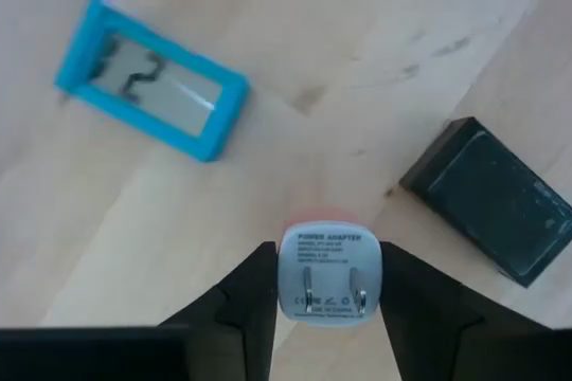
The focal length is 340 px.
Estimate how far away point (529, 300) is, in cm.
14.3
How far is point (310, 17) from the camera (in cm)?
13.0
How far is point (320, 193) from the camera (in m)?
0.139
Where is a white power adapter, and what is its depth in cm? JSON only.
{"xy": [328, 252], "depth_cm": 9.3}
